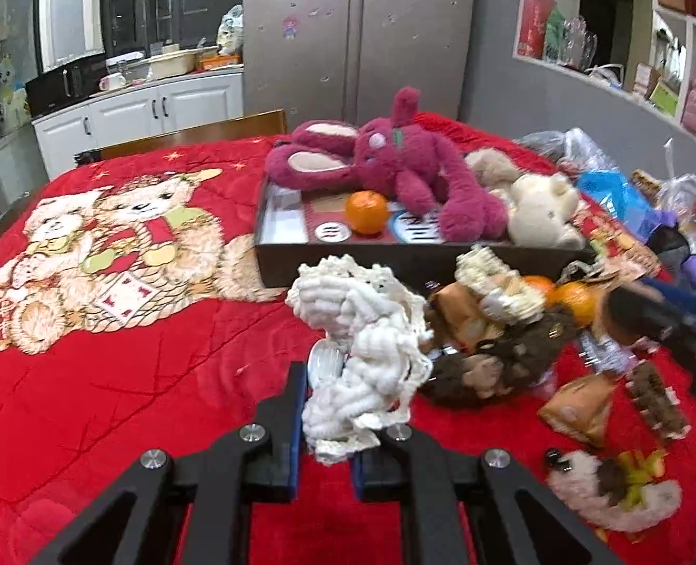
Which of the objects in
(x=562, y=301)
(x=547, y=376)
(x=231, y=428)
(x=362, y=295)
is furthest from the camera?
(x=562, y=301)

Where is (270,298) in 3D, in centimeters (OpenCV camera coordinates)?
(-5.4, 1.1, 22.1)

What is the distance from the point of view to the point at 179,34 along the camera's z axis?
132.9 centimetres

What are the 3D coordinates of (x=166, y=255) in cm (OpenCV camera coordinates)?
(-15.4, -2.3, 24.4)

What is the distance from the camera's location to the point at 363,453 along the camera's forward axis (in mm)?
77

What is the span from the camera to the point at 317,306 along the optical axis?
106 millimetres

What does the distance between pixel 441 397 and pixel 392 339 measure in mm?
96

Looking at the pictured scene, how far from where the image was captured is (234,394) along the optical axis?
0.537 feet

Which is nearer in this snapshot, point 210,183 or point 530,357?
point 530,357

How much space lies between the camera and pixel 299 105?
3.614 feet

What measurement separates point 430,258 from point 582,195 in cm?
39.0

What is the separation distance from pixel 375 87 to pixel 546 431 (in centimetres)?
126.7

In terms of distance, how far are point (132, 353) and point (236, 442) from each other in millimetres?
148

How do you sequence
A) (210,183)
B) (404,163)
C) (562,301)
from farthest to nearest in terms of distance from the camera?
(210,183)
(404,163)
(562,301)

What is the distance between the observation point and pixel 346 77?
3.464 ft

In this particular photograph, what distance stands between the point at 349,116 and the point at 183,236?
1.11 metres

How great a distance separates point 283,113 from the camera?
55.0 cm

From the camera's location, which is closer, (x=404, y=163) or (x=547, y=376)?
(x=547, y=376)

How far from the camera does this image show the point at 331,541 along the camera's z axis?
0.366ft

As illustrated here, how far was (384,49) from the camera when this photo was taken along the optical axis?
3.251ft

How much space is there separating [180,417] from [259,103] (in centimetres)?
121.1

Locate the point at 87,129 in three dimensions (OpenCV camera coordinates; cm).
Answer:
(-138.0, -84.3, 116.9)
